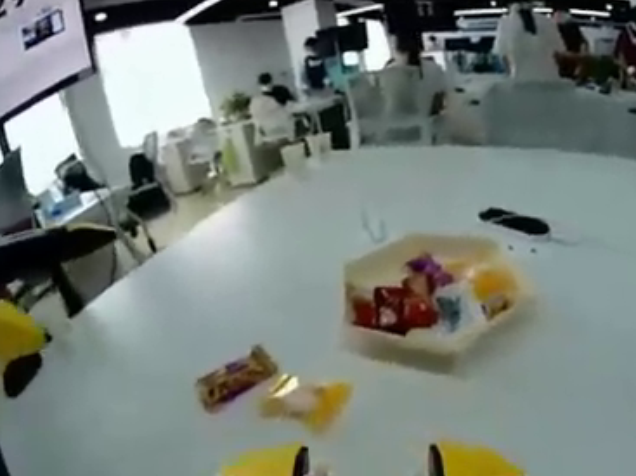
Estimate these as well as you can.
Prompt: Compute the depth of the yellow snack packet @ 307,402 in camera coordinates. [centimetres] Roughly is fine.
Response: 29

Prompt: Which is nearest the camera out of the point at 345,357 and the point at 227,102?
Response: point at 345,357

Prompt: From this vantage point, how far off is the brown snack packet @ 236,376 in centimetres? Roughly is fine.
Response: 34

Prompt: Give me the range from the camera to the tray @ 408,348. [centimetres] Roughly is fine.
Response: 34

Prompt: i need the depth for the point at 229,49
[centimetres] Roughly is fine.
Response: 550

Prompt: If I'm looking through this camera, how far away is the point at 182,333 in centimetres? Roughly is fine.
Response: 46

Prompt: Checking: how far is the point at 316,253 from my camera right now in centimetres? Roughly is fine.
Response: 57

